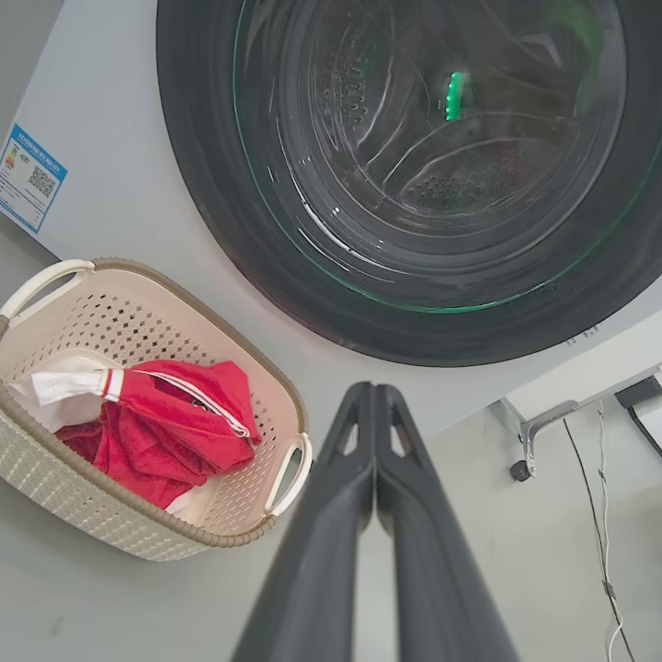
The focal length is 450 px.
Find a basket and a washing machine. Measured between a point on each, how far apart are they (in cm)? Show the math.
Basket: at (118, 315), depth ≈ 46.4 cm
Washing machine: at (437, 180), depth ≈ 44.6 cm
Gap across the image ≈ 35.6 cm
Depth gap = 46.4 − 44.6 = 1.8 cm
Straight-line distance = √(gap across the image² + depth gap²) = √(35.6² + 1.8²) = 35.6 cm
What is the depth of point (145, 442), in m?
0.402
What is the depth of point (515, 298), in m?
0.430
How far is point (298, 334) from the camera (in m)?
0.523
